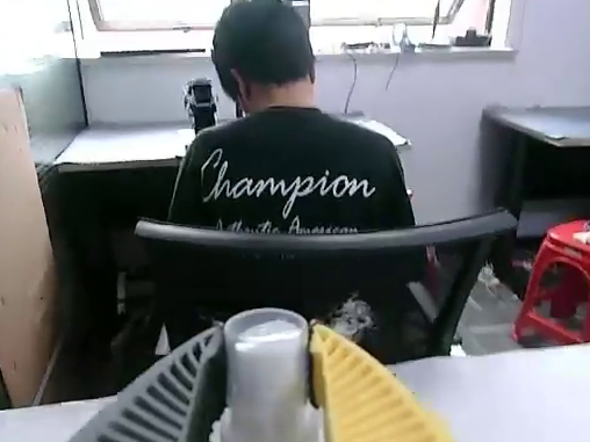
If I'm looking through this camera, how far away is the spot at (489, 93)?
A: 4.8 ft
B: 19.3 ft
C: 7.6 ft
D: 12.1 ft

C

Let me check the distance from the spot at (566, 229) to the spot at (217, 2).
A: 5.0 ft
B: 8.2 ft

A

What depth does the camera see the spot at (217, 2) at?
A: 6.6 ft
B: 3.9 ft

A

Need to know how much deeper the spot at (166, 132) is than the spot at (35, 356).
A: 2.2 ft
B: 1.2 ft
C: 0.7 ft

A

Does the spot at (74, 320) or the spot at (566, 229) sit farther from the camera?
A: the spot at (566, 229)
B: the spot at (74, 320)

A

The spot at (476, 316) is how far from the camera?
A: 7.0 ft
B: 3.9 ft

A

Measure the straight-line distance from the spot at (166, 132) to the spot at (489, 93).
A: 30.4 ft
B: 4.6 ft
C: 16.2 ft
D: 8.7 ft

B

